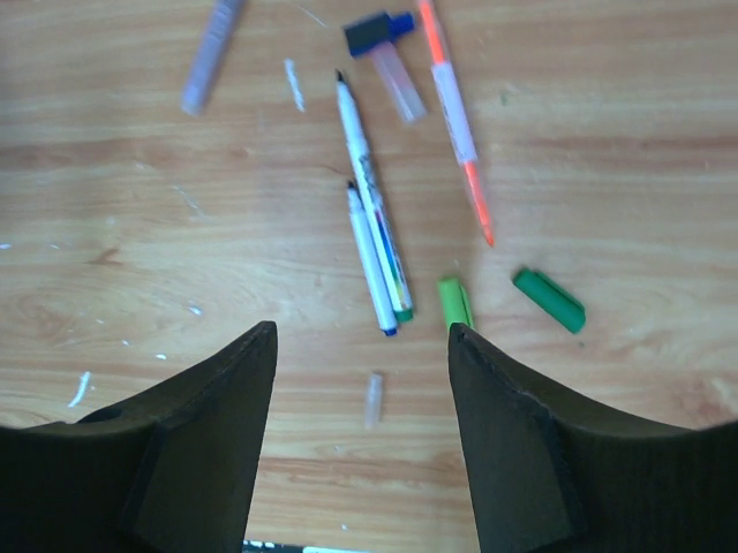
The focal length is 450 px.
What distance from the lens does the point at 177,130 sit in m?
0.252

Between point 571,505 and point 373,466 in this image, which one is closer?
point 571,505

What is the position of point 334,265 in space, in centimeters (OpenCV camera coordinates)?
(-1.8, -0.5, 25.5)

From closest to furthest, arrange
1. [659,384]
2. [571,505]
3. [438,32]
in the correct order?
[571,505] → [438,32] → [659,384]

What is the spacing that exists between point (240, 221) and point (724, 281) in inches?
10.15

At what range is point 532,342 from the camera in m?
0.246

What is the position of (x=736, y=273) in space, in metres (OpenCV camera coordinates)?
(0.185, 0.000, 0.222)

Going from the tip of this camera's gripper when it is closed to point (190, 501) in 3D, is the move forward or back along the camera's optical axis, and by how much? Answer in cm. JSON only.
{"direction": "back", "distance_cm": 7.4}

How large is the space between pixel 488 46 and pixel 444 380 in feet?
0.586

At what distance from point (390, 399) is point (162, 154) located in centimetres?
19.5

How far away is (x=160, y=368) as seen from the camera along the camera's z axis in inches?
11.41

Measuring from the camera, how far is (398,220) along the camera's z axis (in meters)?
0.243

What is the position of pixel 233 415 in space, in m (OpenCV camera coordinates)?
(-0.029, 0.032, 0.099)

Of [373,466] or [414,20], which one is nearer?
[414,20]

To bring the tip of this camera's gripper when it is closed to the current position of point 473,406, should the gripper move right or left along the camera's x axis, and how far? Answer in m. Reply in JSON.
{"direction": "right", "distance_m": 0.034}

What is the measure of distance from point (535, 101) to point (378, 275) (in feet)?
0.385

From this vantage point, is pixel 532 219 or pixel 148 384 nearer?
pixel 532 219

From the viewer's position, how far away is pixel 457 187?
234 millimetres

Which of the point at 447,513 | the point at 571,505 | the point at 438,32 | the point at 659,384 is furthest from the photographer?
the point at 447,513

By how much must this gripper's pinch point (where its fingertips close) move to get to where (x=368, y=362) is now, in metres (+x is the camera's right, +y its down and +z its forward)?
(0.008, 0.033, 0.116)

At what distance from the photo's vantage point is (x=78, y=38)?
0.249m

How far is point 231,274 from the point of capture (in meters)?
0.267

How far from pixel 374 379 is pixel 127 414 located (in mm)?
198

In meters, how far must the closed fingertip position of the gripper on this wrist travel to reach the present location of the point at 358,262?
0.106

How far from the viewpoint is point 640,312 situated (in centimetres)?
23.3

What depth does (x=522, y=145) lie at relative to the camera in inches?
8.84

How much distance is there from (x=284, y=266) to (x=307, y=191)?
1.79 inches
